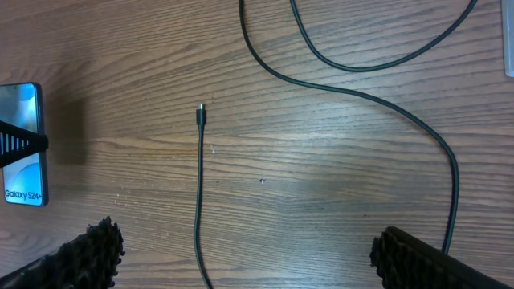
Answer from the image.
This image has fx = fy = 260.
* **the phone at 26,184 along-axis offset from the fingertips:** 20.6 centimeters.
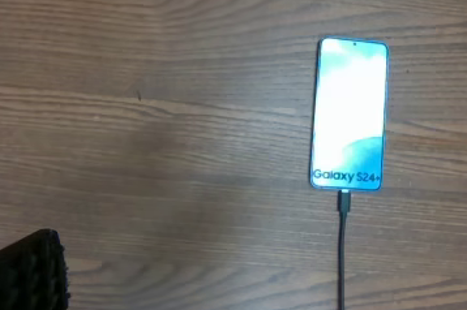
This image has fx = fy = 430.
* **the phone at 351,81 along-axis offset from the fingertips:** 34.2 centimeters.
